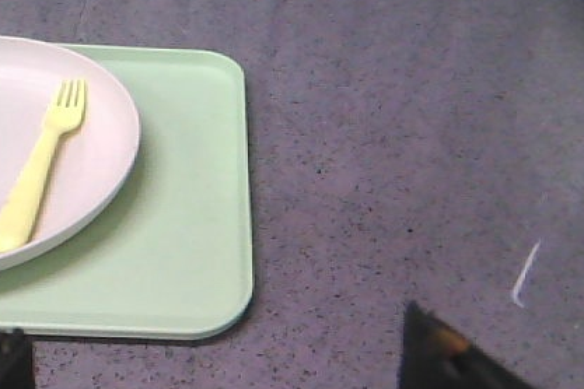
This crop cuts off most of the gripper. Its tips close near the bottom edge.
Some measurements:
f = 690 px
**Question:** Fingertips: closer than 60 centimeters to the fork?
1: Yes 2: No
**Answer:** 1

